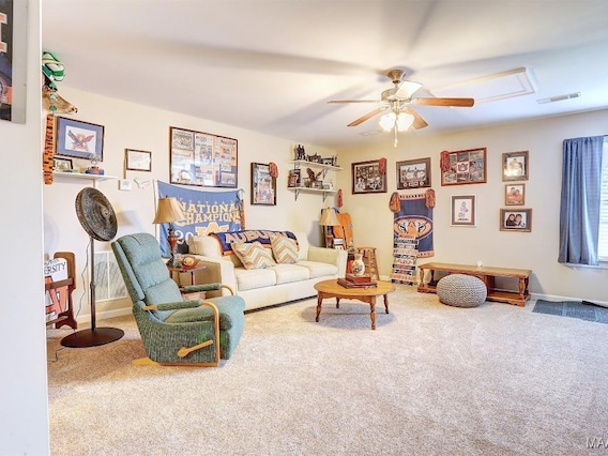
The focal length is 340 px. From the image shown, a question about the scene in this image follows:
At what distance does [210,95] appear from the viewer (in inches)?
145

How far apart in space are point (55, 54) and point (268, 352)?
9.64ft

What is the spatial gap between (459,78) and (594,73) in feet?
3.83

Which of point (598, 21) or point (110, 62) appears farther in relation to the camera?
point (110, 62)

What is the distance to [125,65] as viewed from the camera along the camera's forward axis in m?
2.97

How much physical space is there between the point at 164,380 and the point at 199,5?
2440 millimetres

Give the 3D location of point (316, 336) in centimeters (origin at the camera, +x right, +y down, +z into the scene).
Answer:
(12, 101, 316)

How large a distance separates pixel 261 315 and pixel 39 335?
286 cm

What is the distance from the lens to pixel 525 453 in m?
1.56

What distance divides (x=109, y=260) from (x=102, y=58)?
2.07 metres

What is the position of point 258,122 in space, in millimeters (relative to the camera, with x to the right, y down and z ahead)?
(-623, -1451, 4694)

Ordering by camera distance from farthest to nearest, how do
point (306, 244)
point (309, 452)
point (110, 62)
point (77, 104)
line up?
point (306, 244), point (77, 104), point (110, 62), point (309, 452)

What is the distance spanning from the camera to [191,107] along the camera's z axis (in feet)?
13.4

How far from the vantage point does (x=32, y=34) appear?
3.52 ft

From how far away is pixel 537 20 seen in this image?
2.20 m

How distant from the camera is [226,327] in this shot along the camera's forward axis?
2523mm

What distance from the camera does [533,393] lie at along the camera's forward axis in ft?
6.87

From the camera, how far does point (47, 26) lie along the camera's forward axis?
7.67 ft

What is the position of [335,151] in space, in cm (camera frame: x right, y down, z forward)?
(62, -149, 659)

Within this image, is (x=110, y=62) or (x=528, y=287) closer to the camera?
(x=110, y=62)

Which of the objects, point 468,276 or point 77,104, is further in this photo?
point 468,276

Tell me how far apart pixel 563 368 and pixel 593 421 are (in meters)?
0.71

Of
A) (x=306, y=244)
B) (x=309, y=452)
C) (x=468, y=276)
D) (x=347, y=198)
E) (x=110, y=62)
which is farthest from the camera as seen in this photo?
(x=347, y=198)
